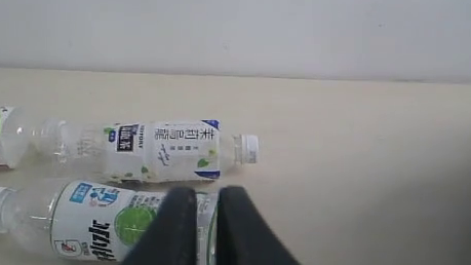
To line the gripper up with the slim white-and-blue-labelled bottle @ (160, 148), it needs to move 4.3cm left.
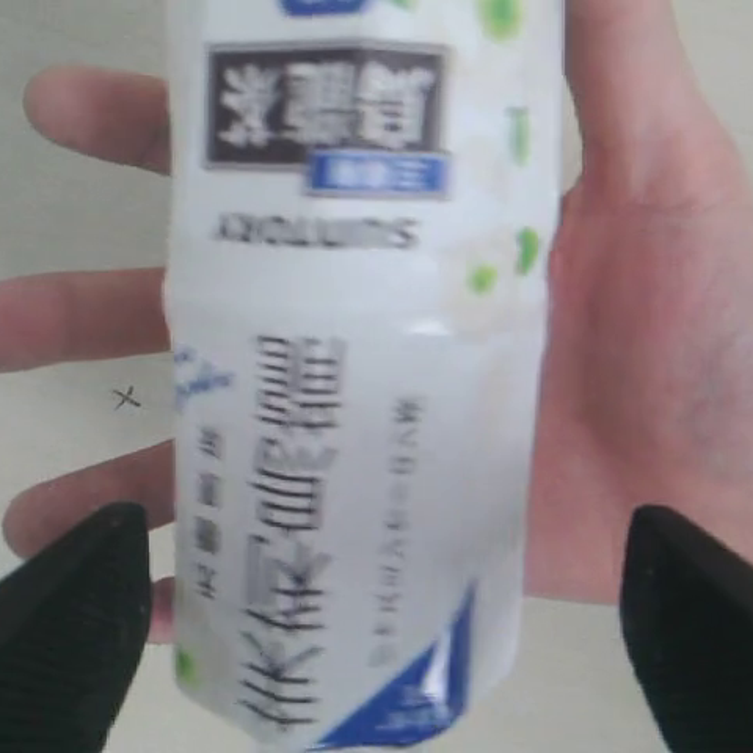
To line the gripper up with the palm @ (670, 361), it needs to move 4.6cm right.
